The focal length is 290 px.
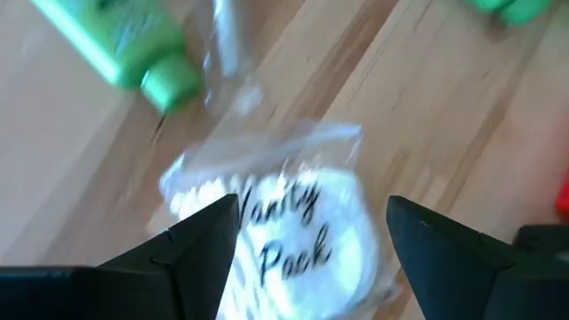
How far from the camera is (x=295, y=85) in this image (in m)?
0.15

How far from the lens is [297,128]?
0.509 feet

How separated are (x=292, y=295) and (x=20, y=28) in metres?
0.17

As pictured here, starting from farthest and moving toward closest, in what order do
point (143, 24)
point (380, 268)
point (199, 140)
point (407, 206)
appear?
point (380, 268) > point (199, 140) > point (143, 24) > point (407, 206)

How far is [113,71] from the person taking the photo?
11.7 centimetres

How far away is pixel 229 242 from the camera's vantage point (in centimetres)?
9.5

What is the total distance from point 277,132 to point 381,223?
0.08 m

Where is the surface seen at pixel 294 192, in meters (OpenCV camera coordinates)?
(0.004, 0.014, 0.131)

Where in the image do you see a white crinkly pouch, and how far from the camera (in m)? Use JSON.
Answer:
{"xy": [293, 236], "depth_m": 0.127}

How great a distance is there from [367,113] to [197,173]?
9.9 cm

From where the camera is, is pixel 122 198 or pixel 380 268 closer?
pixel 122 198

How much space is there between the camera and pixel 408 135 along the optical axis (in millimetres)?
170

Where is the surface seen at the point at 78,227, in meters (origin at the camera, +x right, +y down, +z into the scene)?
(-0.095, 0.030, 0.131)

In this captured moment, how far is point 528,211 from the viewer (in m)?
0.19

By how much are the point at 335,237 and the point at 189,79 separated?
0.10 metres

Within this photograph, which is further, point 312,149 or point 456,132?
point 456,132

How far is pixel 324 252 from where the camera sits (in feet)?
0.43

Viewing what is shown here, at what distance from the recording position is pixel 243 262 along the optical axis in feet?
0.41
